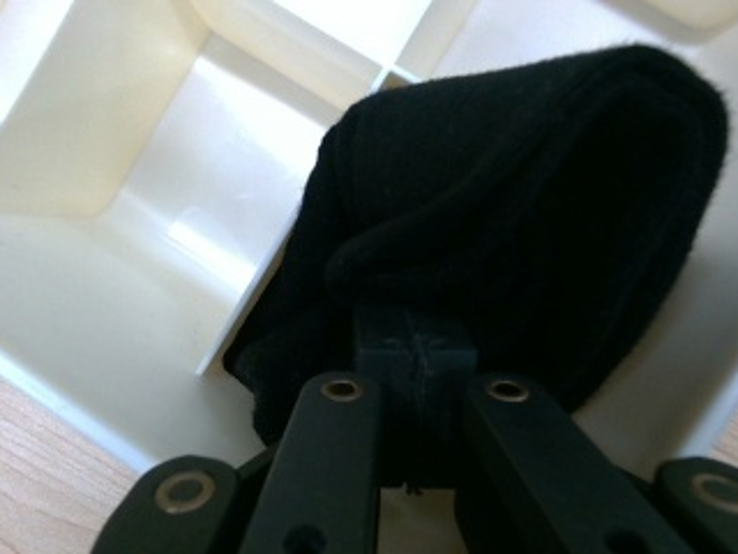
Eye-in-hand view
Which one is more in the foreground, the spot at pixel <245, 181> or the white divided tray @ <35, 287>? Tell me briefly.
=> The white divided tray @ <35, 287> is in front.
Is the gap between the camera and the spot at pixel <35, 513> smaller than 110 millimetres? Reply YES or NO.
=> NO
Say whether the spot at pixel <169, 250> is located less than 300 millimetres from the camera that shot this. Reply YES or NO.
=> YES
